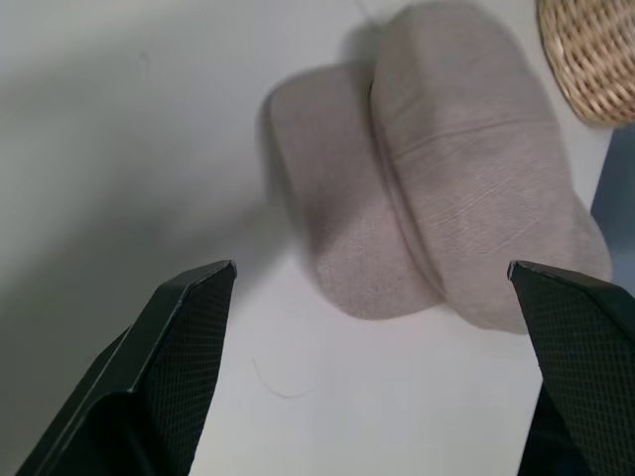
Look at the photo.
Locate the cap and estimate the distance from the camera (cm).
column 446, row 208, 16.1 cm

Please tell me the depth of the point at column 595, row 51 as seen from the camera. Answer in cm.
35.2

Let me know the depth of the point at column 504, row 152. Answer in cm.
16.0

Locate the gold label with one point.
Can't see any gold label

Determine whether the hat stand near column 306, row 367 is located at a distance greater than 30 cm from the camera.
Not in view

